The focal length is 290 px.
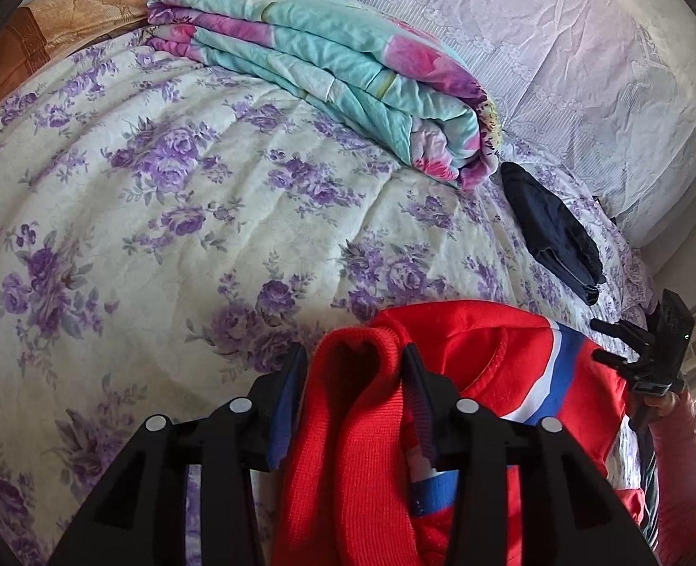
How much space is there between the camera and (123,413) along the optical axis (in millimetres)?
68

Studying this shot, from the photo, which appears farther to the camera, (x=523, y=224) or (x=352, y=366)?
(x=523, y=224)

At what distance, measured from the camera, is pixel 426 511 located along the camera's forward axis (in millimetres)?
87

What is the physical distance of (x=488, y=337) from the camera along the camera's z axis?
15.8cm

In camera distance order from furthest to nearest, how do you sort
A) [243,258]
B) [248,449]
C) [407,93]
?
1. [407,93]
2. [243,258]
3. [248,449]

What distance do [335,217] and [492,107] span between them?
0.20m

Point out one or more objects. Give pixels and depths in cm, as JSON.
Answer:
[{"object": "flowered bedspread", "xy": [168, 207], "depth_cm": 11.4}]

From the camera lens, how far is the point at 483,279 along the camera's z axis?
0.659 feet

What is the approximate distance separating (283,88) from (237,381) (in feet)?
0.83

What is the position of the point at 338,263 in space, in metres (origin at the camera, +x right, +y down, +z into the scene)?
(-0.005, -0.010, 0.152)

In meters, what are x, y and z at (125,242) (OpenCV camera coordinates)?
(-0.094, -0.017, 0.094)

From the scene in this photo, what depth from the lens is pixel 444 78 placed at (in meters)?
0.20

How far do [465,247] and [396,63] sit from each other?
0.577 feet

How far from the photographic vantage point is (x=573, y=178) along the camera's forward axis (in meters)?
0.52

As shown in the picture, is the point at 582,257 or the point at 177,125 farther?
the point at 582,257

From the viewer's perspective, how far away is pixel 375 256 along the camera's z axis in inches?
6.59

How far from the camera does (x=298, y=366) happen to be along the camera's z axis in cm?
10.1

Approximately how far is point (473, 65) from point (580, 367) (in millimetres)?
609
